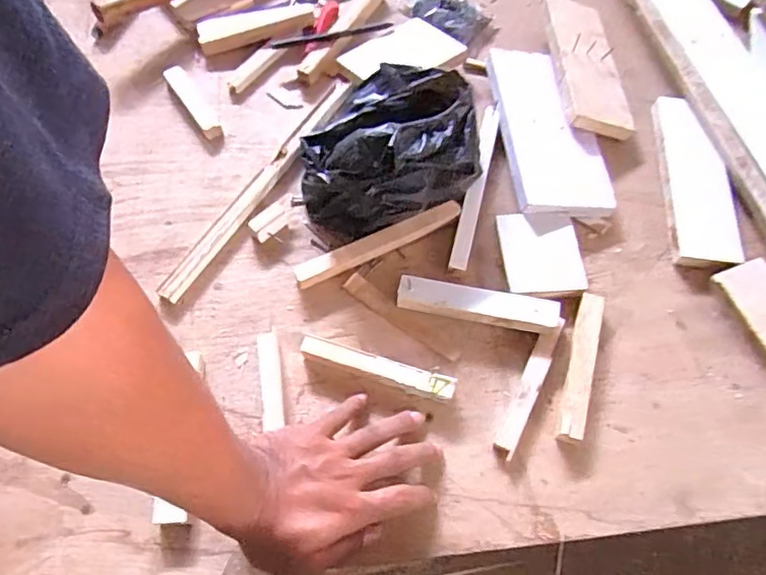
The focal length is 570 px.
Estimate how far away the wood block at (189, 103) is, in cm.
64.8
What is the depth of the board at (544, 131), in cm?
62.3
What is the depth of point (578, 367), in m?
0.512
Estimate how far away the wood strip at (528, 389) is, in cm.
51.7
